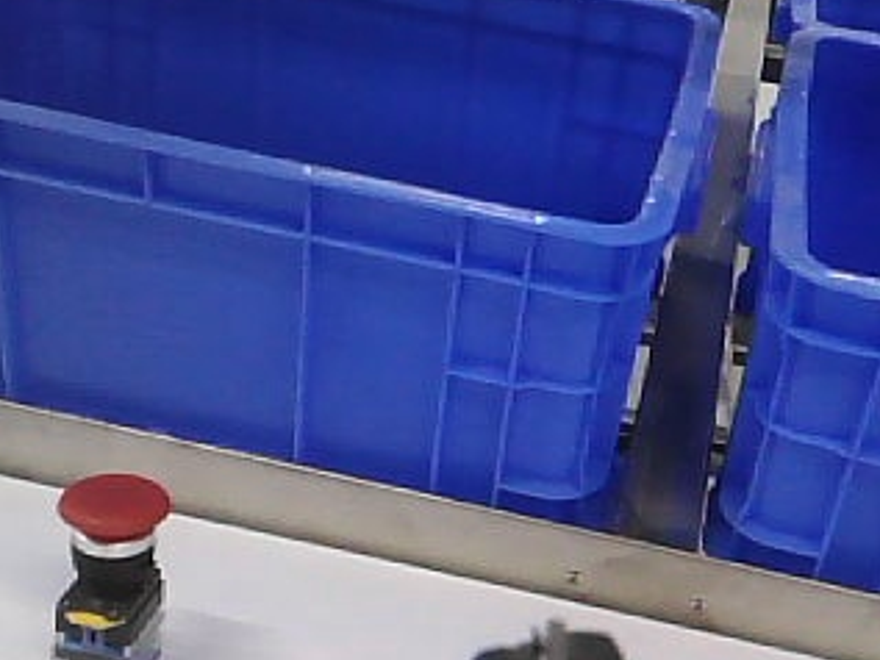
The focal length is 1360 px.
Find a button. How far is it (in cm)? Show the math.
Location: (109, 572)
Opposite edges: (72, 583), (163, 588)
Apparent size = sqrt((163 - 72)^2 + (588 - 583)^2) = 91 px
True size: about 3.3 cm
Depth = focal length * true size / apparent size = 1360 * 3.3 / 91 = 49.3 cm
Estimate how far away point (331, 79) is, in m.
0.847
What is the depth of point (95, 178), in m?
0.569
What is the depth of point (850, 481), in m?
0.576
